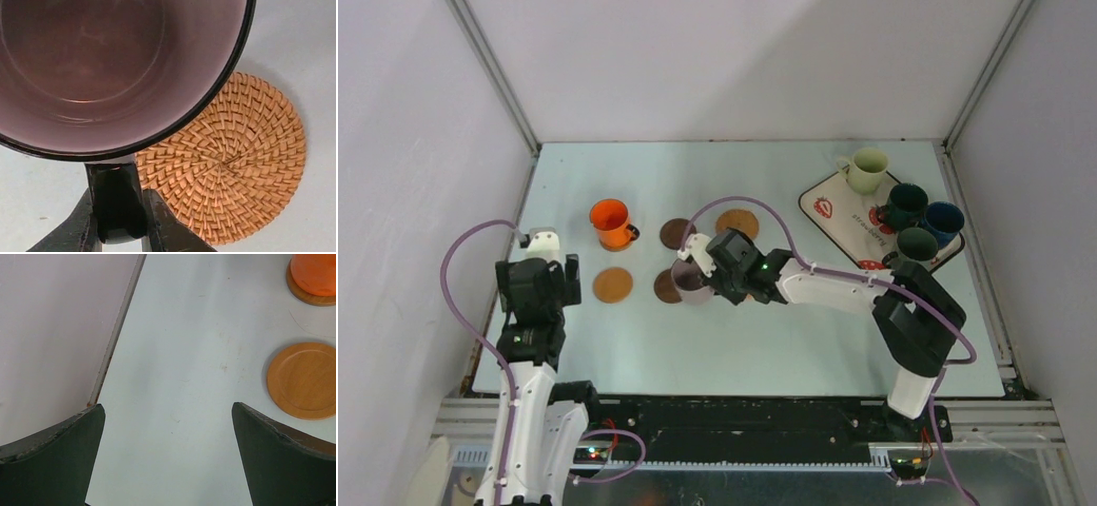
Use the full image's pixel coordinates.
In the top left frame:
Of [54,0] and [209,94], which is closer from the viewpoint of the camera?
[209,94]

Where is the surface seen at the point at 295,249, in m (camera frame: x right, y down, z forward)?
(0.078, 0.076, 0.235)

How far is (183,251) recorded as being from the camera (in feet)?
0.272

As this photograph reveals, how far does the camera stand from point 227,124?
0.206 m

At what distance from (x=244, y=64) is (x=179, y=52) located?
7.3cm

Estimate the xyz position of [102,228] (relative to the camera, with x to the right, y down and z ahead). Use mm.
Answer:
(-21, 33, 116)

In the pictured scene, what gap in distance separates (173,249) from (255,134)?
0.450 ft

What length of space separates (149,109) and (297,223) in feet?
0.504

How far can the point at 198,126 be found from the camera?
0.663ft

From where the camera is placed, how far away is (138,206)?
120 millimetres

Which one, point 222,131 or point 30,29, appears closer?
point 30,29

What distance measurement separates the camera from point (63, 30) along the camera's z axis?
0.160 meters

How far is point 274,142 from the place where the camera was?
215mm

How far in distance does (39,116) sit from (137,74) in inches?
2.17

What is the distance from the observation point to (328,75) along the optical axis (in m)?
0.221

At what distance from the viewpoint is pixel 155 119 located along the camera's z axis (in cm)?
10.5

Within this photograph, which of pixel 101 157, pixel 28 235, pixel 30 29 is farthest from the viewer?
pixel 28 235
